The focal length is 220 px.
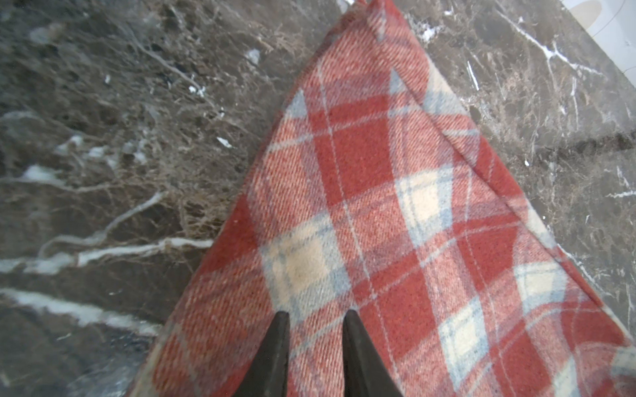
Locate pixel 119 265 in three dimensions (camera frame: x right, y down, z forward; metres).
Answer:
(-0.083, 0.027, 0.094)

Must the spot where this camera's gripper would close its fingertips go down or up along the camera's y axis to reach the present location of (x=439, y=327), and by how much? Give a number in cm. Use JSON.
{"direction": "down", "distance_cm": 3.2}

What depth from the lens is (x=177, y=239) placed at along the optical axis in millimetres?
103

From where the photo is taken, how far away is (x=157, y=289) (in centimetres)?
9.9

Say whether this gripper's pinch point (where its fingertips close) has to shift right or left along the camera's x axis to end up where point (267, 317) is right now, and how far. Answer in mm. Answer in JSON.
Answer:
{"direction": "left", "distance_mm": 23}

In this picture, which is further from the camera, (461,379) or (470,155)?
(470,155)

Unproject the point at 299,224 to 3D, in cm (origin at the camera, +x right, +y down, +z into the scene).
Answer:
(-0.9, 1.4, 12.4)

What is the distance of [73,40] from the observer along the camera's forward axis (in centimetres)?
9.5

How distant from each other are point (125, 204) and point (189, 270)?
38mm

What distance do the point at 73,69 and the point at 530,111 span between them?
0.367m

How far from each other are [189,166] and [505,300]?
0.829 ft

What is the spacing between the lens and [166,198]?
103 millimetres

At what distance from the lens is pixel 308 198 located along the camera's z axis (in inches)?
4.99

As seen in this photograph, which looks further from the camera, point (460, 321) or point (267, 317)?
point (460, 321)

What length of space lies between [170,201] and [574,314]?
381mm

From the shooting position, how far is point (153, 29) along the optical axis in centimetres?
10.7

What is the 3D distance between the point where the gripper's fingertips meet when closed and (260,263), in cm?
3.9

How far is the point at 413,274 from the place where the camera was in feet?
0.485

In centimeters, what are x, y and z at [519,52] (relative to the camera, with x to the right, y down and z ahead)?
(22.2, -15.0, 24.2)

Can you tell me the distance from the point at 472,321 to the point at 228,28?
0.799ft

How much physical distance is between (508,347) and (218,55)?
0.285 metres

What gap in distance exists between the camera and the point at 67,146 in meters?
0.091

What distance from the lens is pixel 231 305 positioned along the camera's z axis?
10.7cm

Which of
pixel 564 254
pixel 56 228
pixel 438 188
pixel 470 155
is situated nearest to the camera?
pixel 56 228

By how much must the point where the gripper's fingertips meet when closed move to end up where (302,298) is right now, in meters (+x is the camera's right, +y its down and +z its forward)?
(-0.006, -0.001, 0.025)

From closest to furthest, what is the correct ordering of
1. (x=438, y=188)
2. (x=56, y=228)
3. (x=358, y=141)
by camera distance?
(x=56, y=228), (x=358, y=141), (x=438, y=188)

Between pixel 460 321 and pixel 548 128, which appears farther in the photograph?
pixel 548 128
